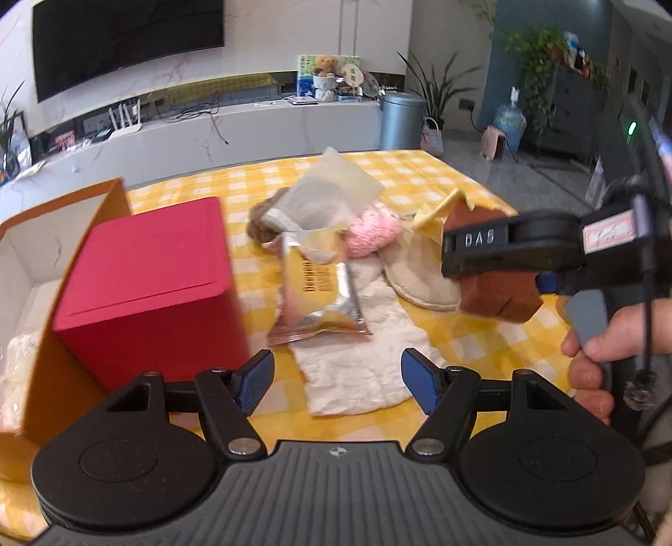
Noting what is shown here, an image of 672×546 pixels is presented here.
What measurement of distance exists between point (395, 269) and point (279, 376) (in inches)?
6.72

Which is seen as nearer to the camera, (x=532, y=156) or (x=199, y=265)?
(x=199, y=265)

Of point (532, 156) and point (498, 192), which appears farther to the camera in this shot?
point (532, 156)

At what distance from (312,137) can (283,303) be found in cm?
163.1

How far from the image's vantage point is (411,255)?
356mm

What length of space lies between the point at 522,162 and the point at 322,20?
1.801m

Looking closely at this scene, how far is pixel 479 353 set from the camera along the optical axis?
0.276 m

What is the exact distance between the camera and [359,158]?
0.621m

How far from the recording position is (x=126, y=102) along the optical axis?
1301 millimetres

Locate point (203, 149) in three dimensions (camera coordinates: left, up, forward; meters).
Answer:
(0.723, 0.708, 1.491)

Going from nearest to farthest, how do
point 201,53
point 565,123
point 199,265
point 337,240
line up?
1. point 199,265
2. point 337,240
3. point 201,53
4. point 565,123

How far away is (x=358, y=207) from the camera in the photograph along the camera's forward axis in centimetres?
35.5

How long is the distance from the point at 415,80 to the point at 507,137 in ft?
2.971

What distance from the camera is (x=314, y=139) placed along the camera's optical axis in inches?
65.84

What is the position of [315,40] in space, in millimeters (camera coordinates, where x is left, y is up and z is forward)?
(131, 1433, 1471)

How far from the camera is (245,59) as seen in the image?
1429 millimetres

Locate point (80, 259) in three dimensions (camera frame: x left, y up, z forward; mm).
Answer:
(185, 15, 170)

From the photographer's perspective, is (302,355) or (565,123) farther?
(565,123)

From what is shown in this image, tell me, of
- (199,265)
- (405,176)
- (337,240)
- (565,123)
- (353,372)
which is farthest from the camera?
(565,123)

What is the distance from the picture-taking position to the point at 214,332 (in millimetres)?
170

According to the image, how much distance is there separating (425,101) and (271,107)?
2.779 feet

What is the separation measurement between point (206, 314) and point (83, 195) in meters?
0.277

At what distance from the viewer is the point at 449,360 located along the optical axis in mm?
271
